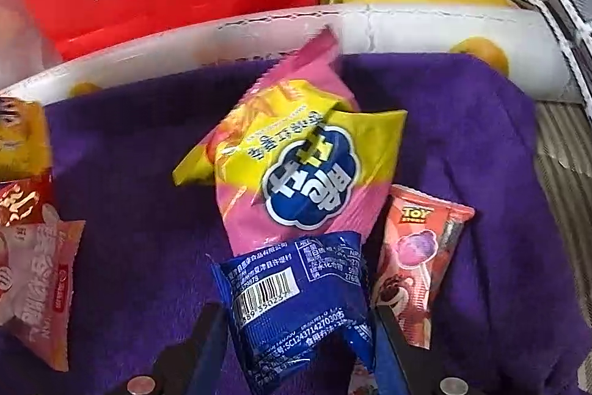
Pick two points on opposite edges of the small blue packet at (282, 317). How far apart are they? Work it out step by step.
Real size ≈ 4.3 cm
Edge pixels: (231, 332), (367, 294)
Apparent size = √((367 - 231)² + (332 - 294)²) = 141 px
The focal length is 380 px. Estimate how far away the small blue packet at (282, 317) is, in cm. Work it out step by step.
Depth = focal length × real size / apparent size = 380 × 4.3 / 141 = 11.6 cm
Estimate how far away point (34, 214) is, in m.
0.178
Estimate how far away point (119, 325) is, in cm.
15.9
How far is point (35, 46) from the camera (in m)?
0.263
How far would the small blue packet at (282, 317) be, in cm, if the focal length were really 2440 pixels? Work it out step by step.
Depth = focal length × real size / apparent size = 2440 × 4.3 / 141 = 74.4 cm
